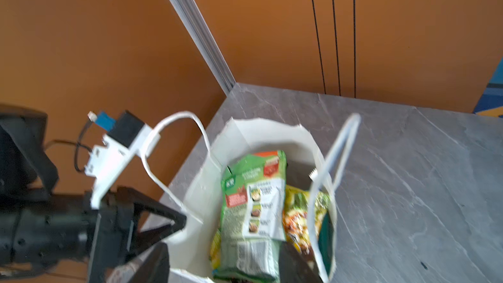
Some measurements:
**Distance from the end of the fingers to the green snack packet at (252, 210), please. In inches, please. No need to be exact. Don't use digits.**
Seven inches

